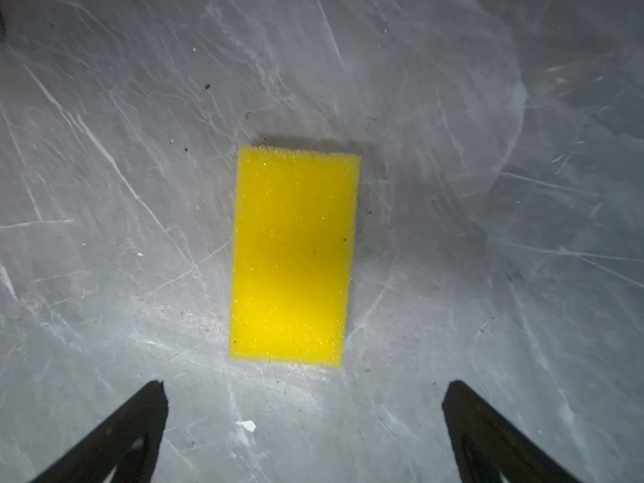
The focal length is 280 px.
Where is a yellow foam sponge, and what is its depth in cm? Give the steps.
Pixel: (294, 212)
Endpoints: (283, 361), (299, 151)
Span in pixels = sqrt((299 - 283)**2 + (361 - 151)**2) = 211 px
Real span ~ 11.6 cm
Depth = focal length * real span / span in pixels = 280 * 11.6 / 211 = 15.4 cm
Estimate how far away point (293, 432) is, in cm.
19.2
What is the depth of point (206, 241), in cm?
17.9
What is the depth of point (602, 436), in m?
0.19
